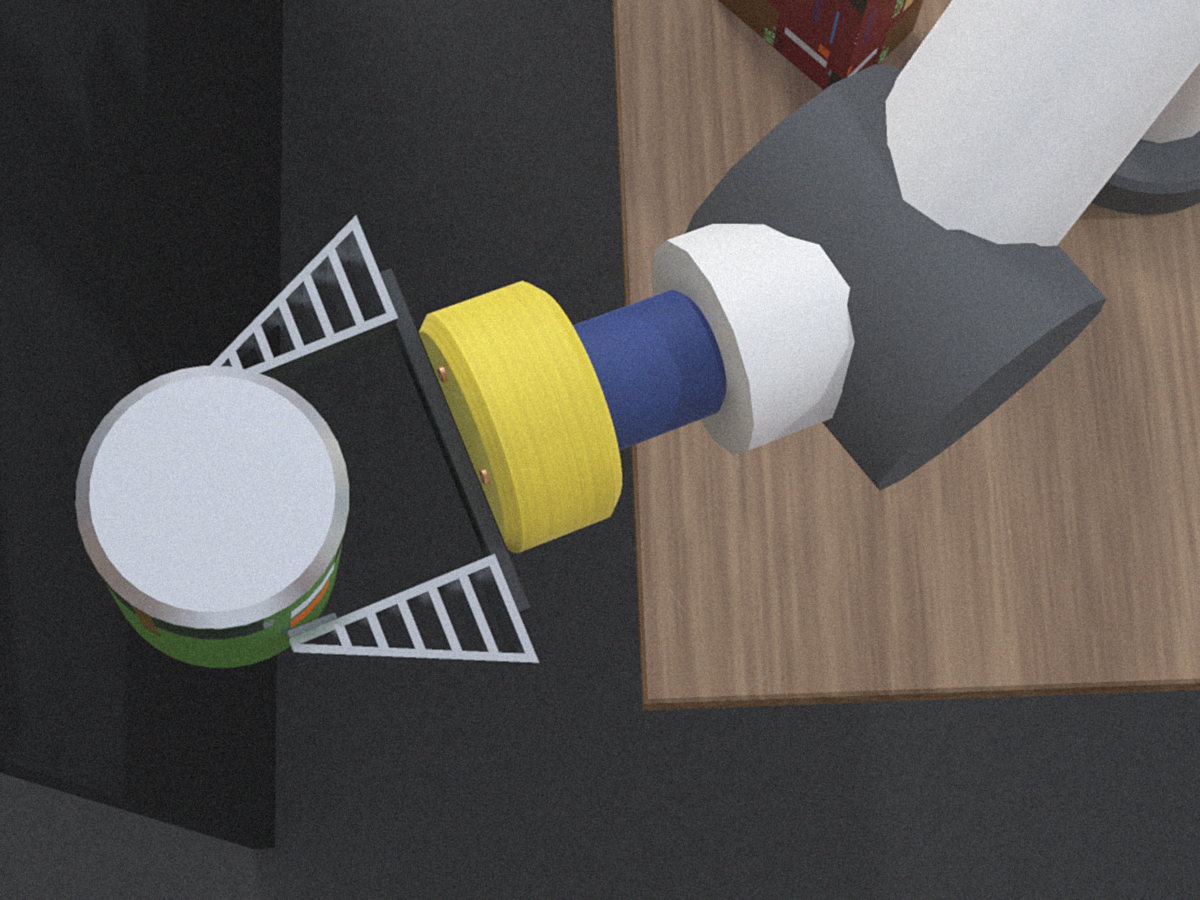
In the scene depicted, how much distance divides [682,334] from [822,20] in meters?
0.391

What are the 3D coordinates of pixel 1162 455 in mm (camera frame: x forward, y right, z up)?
(913, 281, -3)

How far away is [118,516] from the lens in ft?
1.625

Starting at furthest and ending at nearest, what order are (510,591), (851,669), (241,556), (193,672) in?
1. (193,672)
2. (851,669)
3. (510,591)
4. (241,556)

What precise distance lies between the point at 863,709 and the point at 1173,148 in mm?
909

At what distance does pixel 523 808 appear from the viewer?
171.1 cm

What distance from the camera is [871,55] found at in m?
0.942

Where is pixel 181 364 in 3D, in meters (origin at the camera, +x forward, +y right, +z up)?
(1.374, -0.314, 0.064)

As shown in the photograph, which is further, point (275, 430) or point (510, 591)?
point (510, 591)

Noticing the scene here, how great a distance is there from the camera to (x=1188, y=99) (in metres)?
0.874

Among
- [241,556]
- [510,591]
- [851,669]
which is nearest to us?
[241,556]

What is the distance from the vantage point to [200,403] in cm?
50.6

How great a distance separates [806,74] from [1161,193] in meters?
0.192

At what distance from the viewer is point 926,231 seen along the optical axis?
0.564 m

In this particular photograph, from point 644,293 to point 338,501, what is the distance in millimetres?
449

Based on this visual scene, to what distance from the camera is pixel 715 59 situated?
3.186ft

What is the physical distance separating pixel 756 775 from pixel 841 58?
37.09 inches

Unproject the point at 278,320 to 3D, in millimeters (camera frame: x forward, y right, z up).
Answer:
(577, -101, 41)

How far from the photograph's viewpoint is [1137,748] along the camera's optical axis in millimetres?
1726

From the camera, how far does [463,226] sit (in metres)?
1.866

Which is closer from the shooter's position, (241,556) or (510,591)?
(241,556)

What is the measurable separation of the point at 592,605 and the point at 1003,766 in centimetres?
41.6

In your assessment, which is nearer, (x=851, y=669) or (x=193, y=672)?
(x=851, y=669)
